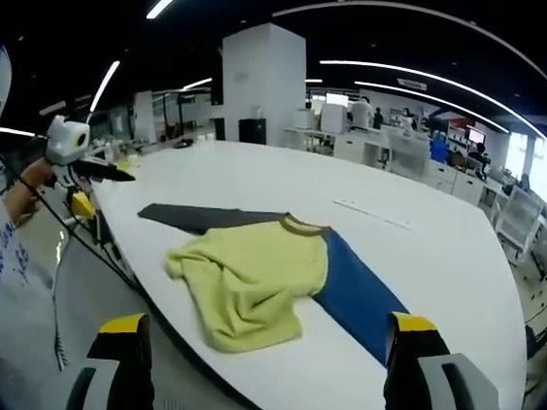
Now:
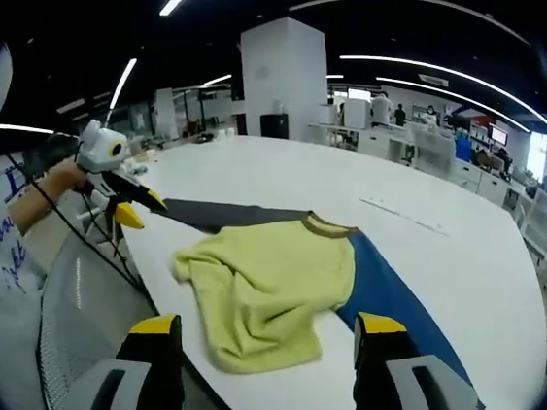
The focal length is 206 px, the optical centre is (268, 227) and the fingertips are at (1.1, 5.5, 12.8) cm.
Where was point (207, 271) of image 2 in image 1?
[198, 267]
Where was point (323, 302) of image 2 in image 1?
[300, 289]
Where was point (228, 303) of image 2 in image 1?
[220, 293]
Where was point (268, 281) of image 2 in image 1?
[252, 273]
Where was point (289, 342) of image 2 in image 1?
[273, 323]
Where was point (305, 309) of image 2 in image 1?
[285, 295]
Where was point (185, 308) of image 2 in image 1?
[179, 300]
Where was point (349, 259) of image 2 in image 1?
[322, 254]
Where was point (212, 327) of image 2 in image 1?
[207, 314]
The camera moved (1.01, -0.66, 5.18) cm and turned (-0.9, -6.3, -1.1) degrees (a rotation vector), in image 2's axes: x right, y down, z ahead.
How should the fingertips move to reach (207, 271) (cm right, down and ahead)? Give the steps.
In image 1: (198, 267)
Lens distortion: too large to triangulate
Depth ≈ 33.7 cm
Right of the camera ≈ -10.4 cm
Down from the camera ≈ 7.5 cm
From the fingertips = (right, down, depth) − fingertips = (-10.4, 7.5, 33.7) − (1.1, 5.5, 12.8) = (-11.5, 2.0, 20.9) cm
Between the fingers? no
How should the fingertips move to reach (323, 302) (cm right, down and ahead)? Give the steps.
In image 1: (300, 289)
Lens distortion: too large to triangulate
Depth ≈ 26.3 cm
Right of the camera ≈ 7.5 cm
Down from the camera ≈ 10.3 cm
From the fingertips = (right, down, depth) − fingertips = (7.5, 10.3, 26.3) − (1.1, 5.5, 12.8) = (6.4, 4.8, 13.5) cm
Between the fingers? no
